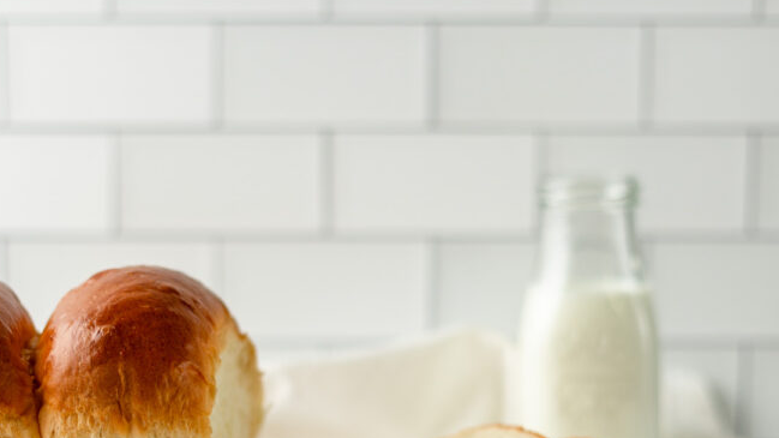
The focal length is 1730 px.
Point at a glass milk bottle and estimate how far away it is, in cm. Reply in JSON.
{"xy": [591, 323], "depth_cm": 84.4}
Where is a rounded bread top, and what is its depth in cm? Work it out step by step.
Position in the image: (131, 358)
Endpoints: (42, 423), (217, 298)
Apparent span = sqrt((217 - 42)^2 + (423 - 298)^2) = 215 px
True span: about 8.1 cm
Depth = focal length * true span / apparent span = 1730 * 8.1 / 215 = 65.2 cm
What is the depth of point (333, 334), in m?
1.051
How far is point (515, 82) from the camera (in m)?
1.011
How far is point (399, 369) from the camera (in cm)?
98.1
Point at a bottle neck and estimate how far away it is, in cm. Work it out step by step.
Position in the image: (588, 244)
Endpoints: (541, 241), (636, 246)
Apparent span = sqrt((636 - 541)^2 + (246 - 241)^2) = 95 px
True span: about 4.7 cm
Depth = focal length * true span / apparent span = 1730 * 4.7 / 95 = 85.6 cm
